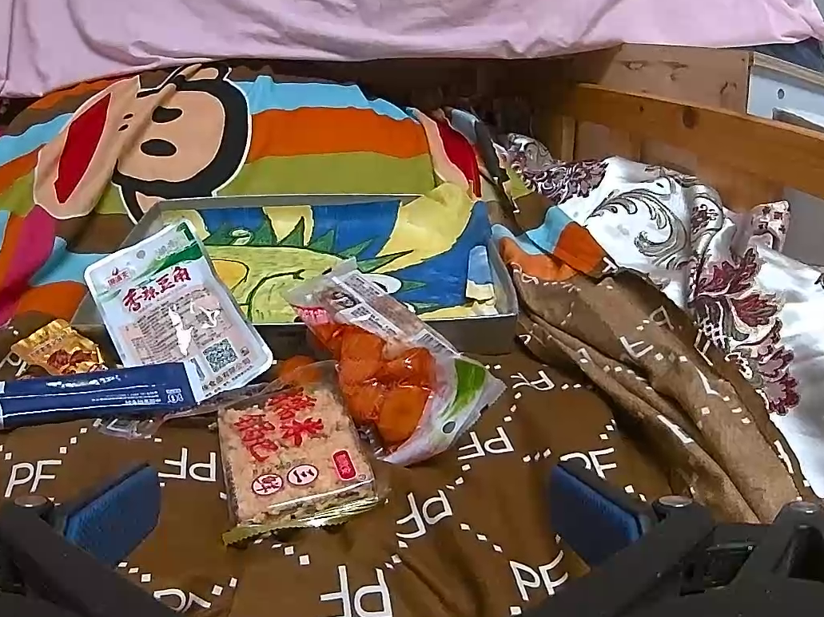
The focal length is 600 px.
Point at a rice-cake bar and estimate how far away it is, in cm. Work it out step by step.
Position in the image: (294, 449)
Endpoints: (225, 481), (355, 425)
Apparent size = sqrt((355 - 225)^2 + (481 - 425)^2) = 142 px
True size: about 7.8 cm
Distance from the camera = focal length * true size / apparent size = 600 * 7.8 / 142 = 33.0 cm
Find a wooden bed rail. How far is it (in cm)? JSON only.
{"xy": [784, 148], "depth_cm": 42.2}
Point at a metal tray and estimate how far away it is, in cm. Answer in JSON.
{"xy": [493, 322], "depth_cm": 43.0}
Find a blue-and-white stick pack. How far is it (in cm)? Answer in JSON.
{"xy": [73, 400], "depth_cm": 35.2}
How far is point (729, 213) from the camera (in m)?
0.458
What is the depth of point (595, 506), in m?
0.102
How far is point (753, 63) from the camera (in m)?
0.478
